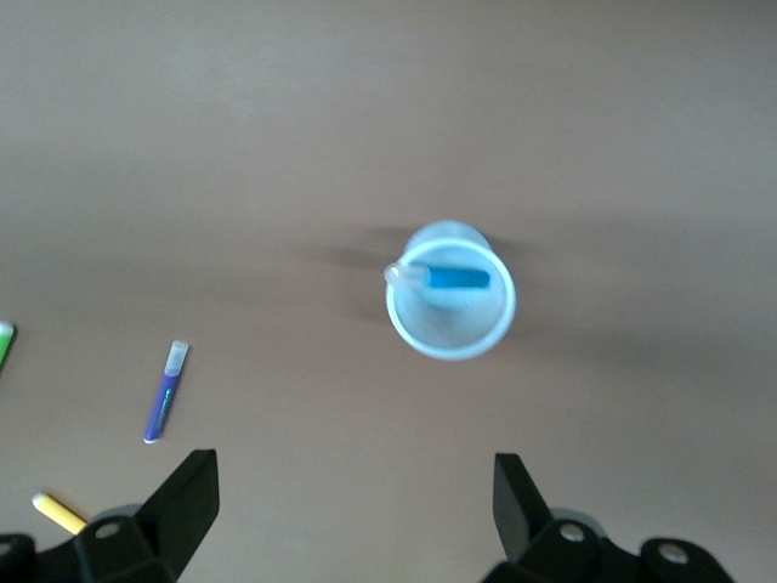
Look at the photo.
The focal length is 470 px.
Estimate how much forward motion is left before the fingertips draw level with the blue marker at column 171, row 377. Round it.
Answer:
13 inches ahead.
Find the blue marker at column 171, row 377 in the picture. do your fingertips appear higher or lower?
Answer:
The fingertips are lower in the picture.
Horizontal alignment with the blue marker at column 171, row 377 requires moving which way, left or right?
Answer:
From what I can see, left.
